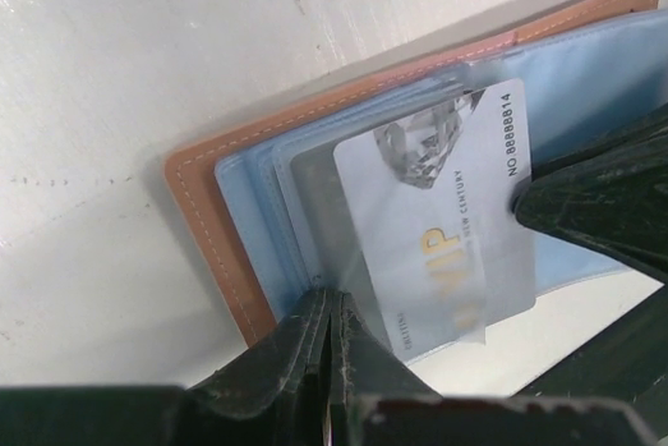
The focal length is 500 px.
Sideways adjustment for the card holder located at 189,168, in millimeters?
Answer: That's 33 millimeters left.
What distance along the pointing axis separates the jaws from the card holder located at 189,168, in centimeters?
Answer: Still 0.7 centimeters.
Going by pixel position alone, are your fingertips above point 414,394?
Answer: Yes.
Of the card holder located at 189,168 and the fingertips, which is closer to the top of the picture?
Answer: The card holder located at 189,168 is nearer the top of the picture than the fingertips.
